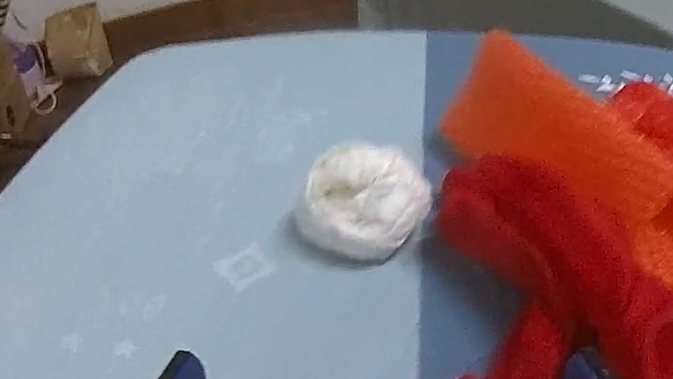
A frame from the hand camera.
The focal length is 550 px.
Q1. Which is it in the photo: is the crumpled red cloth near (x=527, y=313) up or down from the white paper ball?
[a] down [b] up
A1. a

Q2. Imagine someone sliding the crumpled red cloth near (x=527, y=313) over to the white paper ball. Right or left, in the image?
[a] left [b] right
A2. a

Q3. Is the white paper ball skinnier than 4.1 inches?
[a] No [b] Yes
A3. b

